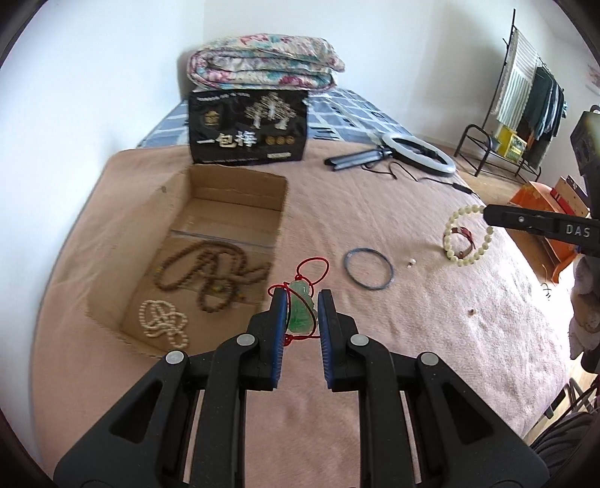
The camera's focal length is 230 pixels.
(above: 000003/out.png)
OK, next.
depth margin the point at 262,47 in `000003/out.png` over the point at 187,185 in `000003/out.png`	42 cm.
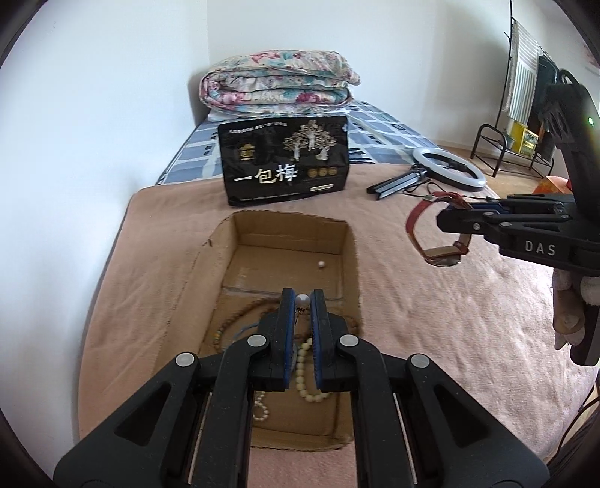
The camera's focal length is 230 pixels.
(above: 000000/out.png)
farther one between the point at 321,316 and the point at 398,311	The point at 398,311.
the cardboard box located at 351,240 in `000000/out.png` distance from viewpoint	28 cm.
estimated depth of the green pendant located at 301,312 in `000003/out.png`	12 cm.
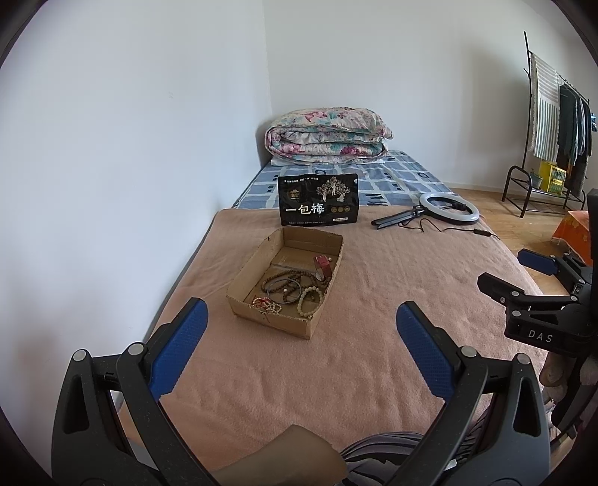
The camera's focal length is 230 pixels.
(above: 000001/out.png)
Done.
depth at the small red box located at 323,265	46 cm.
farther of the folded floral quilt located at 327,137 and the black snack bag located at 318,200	The folded floral quilt.
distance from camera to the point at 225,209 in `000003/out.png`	34 cm.
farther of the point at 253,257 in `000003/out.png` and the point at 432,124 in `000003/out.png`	The point at 432,124 in `000003/out.png`.
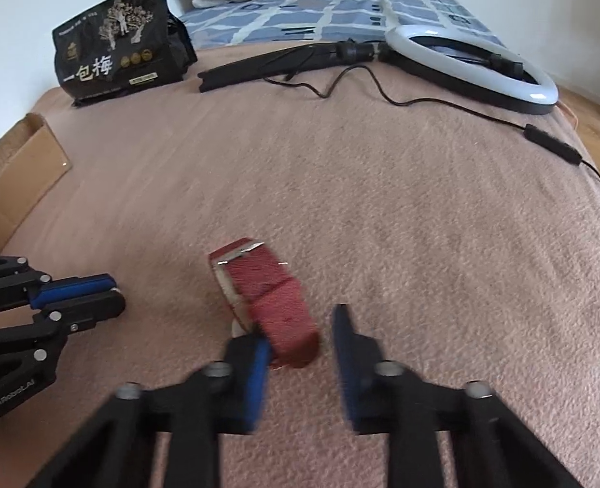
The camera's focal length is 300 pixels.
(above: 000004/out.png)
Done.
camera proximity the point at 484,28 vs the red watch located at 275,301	The red watch located at 275,301.
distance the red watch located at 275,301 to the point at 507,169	21 cm.
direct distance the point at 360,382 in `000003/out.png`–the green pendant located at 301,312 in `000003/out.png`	6 cm.
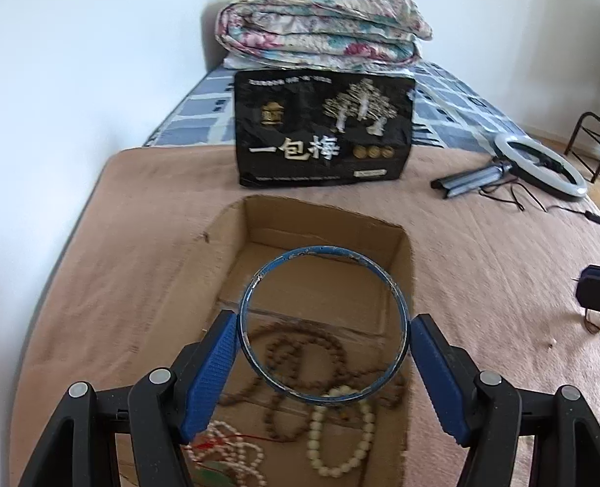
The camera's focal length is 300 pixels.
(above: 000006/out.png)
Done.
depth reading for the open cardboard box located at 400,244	26 cm.
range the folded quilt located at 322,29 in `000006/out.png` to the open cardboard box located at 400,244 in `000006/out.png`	89 cm.
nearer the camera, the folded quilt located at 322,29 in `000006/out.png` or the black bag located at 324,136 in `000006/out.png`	The black bag.
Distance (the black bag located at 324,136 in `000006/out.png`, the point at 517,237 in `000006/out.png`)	30 cm.
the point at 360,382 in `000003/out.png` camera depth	6 cm.
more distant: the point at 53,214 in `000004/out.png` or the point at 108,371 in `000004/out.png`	The point at 53,214 in `000004/out.png`.
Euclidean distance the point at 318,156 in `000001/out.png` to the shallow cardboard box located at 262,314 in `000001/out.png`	109 cm.
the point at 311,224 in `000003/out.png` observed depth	34 cm.
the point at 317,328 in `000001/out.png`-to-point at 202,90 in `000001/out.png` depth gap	19 cm.
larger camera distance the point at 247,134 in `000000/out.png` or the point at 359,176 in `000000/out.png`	The point at 359,176 in `000000/out.png`.
